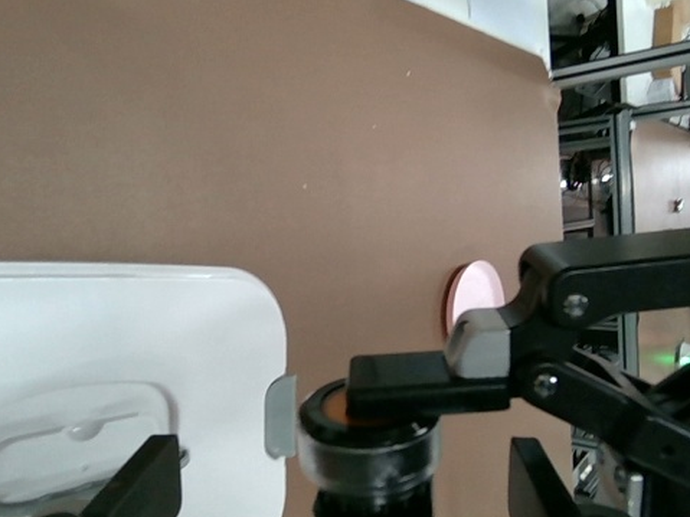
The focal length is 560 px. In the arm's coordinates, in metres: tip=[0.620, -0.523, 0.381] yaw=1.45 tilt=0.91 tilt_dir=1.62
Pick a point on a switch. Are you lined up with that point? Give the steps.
Switch: at (363, 460)
Where the gripper would land if it went straight down: (34, 385)
Gap right in the picture: about 0.012 m
Gap up in the picture: about -0.002 m
Picture right, in the arm's axes = (cos(yaw), sin(yaw)) = (cos(1.45), sin(1.45)) = (0.121, 0.993)
Picture up, in the arm's axes = (-sin(yaw), cos(yaw)) = (-0.993, 0.121)
Move = gap right * picture right + gap up * picture up = 0.012 * (0.121, 0.993) + (-0.002) * (-0.993, 0.121) = (0.003, 0.012) m
Target = tip + move = (0.620, -0.523) + (0.003, 0.012) = (0.623, -0.511) m
Distance to move = sqrt(0.003^2 + 0.012^2) = 0.012 m
Lined up (within 0.02 m)? 0.012 < 0.02, so yes
